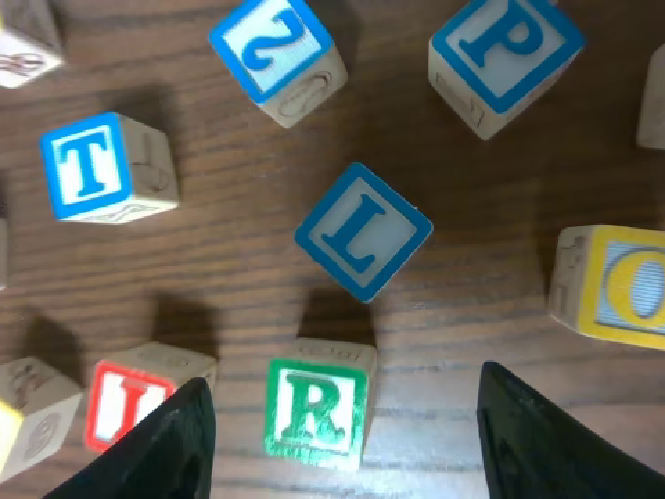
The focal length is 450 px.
Input: To reach the yellow-faced cube at (11, 404), which way would the green-marked cube at (323, 376) need to slide across the image, right or left?
(A) right
(B) left
Output: B
Input: Which direction in the image, down or up, should the blue-lettered cube at (362, 233) be moved toward the green-marked cube at (323, 376)?
(A) up
(B) down
Output: B
Input: In the photo, is the blue-lettered cube at (362, 233) right or left of the yellow-faced cube at (11, 404)?
(A) right
(B) left
Output: A
Input: Is the blue-lettered cube at (362, 233) narrower than 5 centimetres or not?
(A) No
(B) Yes
Output: B
Input: Starting from the yellow-faced cube at (11, 404), which way in the image do you go to reach the blue-lettered cube at (362, 233): up or down?
(A) up
(B) down
Output: A
